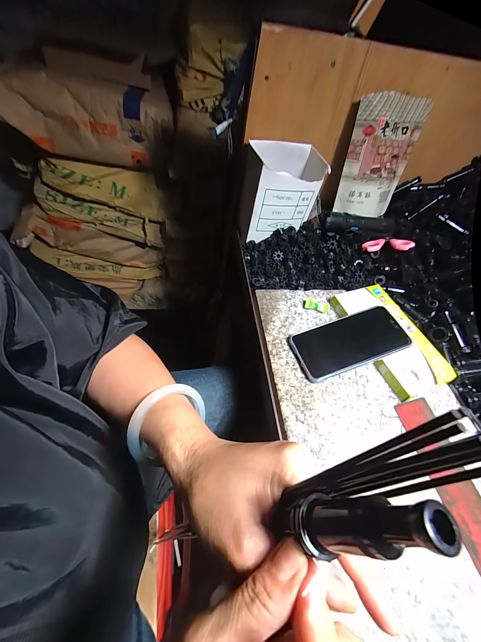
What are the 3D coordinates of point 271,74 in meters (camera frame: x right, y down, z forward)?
(0.045, -0.365, 0.394)

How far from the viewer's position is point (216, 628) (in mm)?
107

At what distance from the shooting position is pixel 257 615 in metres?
0.11

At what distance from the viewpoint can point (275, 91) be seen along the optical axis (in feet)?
1.39

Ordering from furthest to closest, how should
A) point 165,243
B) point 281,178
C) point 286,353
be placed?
point 165,243 > point 281,178 > point 286,353

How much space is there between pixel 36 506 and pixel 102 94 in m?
0.96

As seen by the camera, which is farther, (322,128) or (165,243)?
(165,243)

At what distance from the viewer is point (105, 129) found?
760 mm

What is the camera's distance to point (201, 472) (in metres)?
0.16

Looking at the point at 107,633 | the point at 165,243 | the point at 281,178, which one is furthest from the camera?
the point at 165,243

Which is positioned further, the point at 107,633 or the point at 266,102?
the point at 266,102

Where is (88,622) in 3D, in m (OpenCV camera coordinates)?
(-0.123, 0.244, 0.216)

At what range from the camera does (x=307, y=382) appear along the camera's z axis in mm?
347

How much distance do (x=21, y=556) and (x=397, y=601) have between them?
0.30m

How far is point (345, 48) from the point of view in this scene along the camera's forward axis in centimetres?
38.8

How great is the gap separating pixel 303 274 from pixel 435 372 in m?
0.26

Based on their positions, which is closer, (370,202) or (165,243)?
(370,202)

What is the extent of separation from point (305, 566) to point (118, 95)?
1002mm

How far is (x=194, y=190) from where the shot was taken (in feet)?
3.13

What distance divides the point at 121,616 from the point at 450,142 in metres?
0.88

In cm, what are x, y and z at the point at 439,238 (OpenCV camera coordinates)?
(39.1, -16.3, 52.3)

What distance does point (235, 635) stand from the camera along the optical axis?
10.5 cm

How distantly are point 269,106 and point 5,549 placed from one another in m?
0.60
